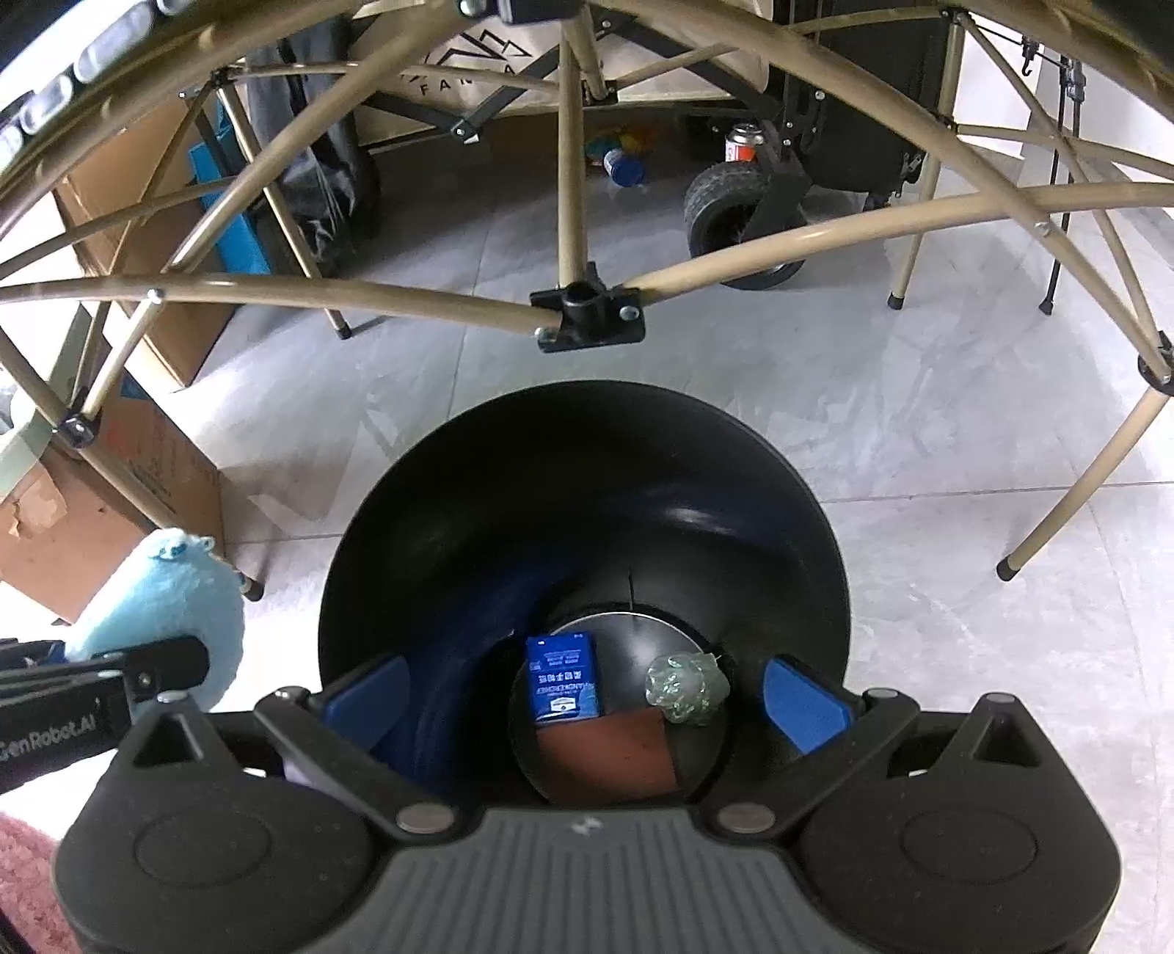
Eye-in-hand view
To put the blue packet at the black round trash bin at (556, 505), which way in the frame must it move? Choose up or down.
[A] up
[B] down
A
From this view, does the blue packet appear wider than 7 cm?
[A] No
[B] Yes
A
